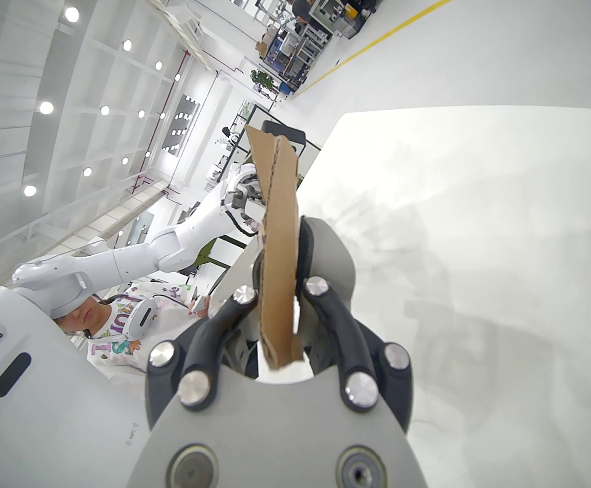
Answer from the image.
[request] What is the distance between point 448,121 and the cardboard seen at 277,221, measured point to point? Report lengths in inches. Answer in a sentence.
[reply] Point 448,121 and the cardboard seen at 277,221 sit about 13.3 in from each other.
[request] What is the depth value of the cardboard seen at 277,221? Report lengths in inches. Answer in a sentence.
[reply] The camera's distance to the cardboard seen at 277,221 comes out to 3.6 in.
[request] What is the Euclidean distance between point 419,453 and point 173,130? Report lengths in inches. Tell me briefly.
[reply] From point 419,453 to point 173,130 it is 288.5 in.
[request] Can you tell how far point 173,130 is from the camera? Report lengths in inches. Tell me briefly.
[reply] Point 173,130 lies at roughly 225.5 in from the camera.
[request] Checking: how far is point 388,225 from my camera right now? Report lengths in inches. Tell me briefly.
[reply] The z-distance from the camera to point 388,225 is 12.7 in.
